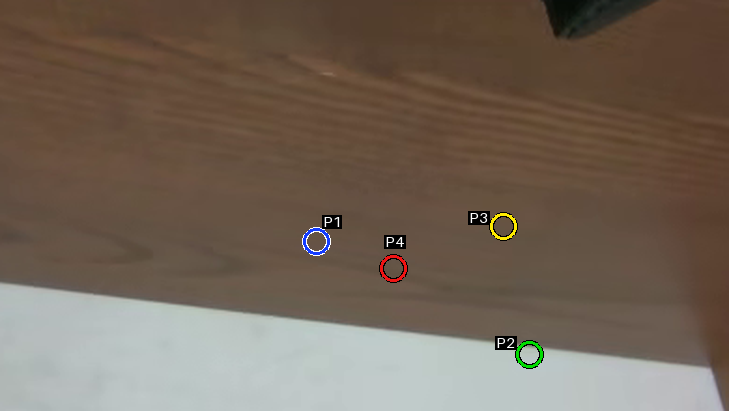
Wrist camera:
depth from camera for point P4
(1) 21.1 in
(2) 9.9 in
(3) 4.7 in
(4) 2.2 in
(1) 21.1 in
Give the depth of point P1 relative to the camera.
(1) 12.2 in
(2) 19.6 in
(2) 19.6 in
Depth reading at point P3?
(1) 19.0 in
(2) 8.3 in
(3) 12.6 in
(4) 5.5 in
(1) 19.0 in
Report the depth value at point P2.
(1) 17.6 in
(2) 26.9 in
(2) 26.9 in
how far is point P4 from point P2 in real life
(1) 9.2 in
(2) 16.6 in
(1) 9.2 in
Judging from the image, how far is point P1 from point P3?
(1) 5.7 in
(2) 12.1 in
(1) 5.7 in
